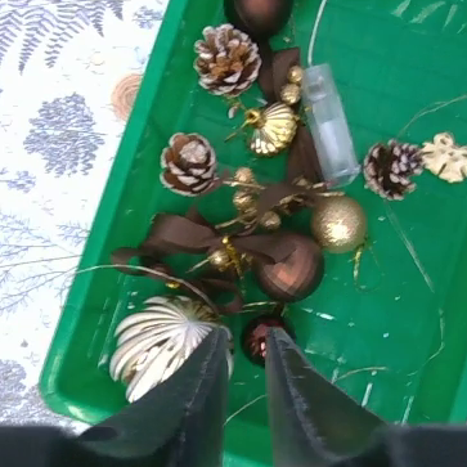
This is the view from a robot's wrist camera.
Where would you grab the ribbed gold ball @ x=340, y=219, its left or right side, to pull it out toward the nearest side edge of the image? -> right
For the ribbed gold ball to come late in a sideways sweep across the picture, which side should the sweep start on, left or right? -> left
Sweeping a ruler's edge bottom-to-top across the picture, which object does it meet first, the ribbed gold ball or the glossy dark bauble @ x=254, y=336? -> the glossy dark bauble
